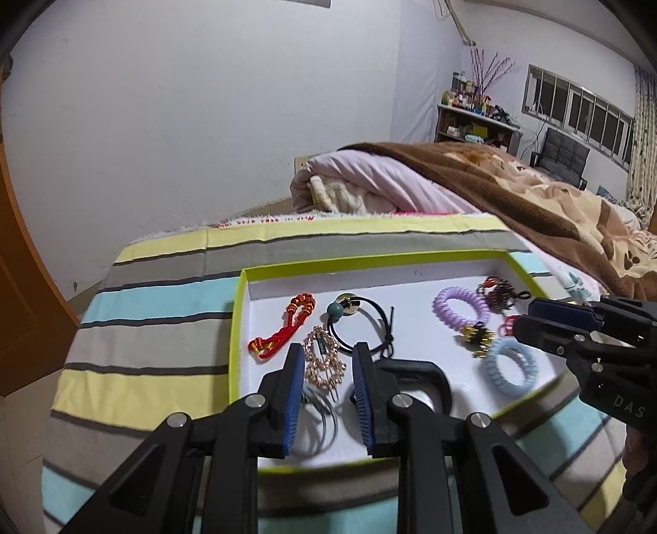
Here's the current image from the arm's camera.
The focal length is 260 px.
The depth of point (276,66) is 35.7 in.
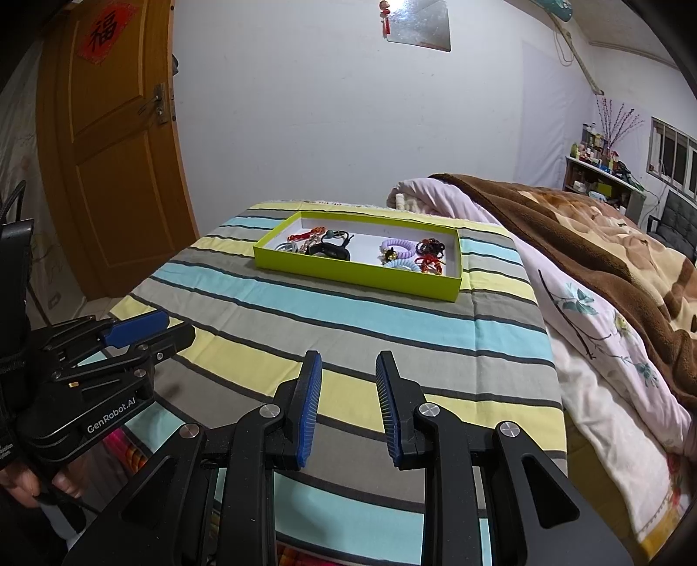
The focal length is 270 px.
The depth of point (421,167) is 54.8 in.
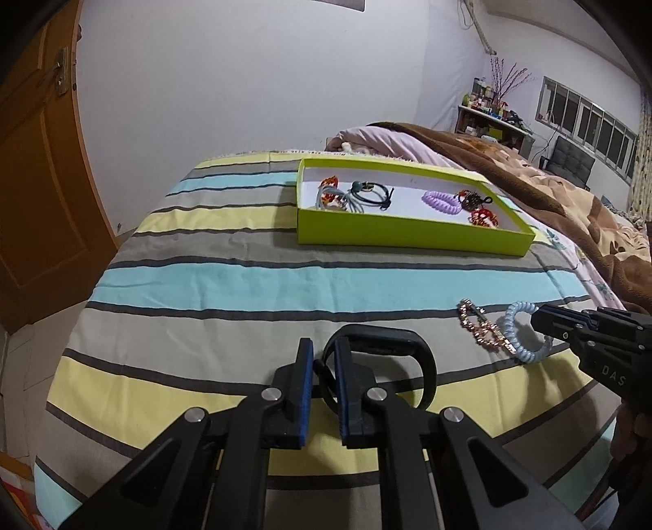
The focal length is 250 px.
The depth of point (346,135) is 26.0 in.
